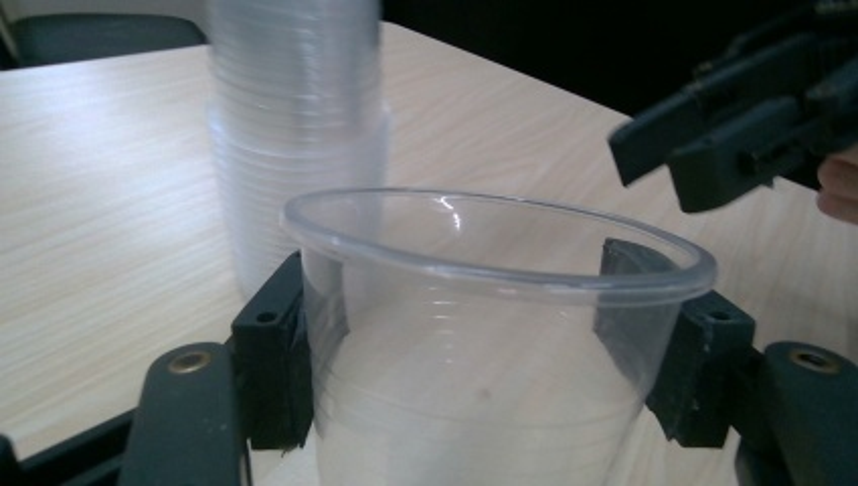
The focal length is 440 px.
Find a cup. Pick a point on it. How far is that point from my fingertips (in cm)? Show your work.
Where the fingertips would meet: pixel (466, 272), depth ≈ 11.4 cm
Cup: pixel (484, 379), depth ≈ 5.9 cm
Forward = object depth - fingertip depth = 5.9 - 11.4 = -5.5 cm
Right of the fingertips ≈ -0.2 cm
Down from the fingertips ≈ 1.1 cm
Straight-line distance = √(forward² + right² + down²) = √((-5.5)² + (-0.2)² + 1.1²) = 5.6 cm
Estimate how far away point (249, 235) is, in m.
0.183
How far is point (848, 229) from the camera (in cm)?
36.2
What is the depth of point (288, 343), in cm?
7.0
